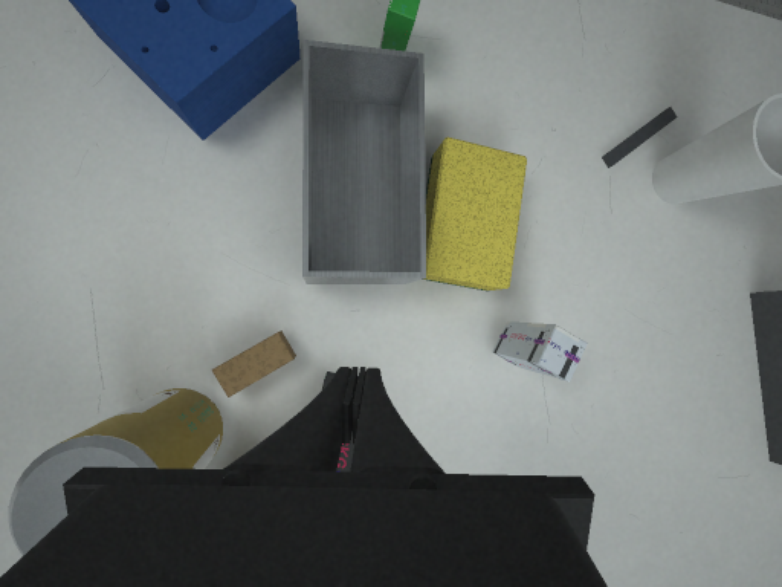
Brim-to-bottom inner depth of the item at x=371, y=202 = 0.066 metres
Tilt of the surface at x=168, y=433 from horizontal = 90 deg
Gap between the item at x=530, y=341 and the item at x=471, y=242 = 0.033 metres
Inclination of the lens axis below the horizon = 79 deg
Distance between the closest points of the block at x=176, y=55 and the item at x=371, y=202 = 0.026 metres
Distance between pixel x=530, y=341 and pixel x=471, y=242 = 0.089 metres
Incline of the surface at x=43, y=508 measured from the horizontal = 0 deg
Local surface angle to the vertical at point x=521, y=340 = 0 deg
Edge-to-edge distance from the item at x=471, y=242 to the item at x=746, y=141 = 0.152 metres
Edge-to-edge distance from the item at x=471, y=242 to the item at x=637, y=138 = 0.103 metres
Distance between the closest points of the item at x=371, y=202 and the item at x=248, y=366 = 0.043 metres
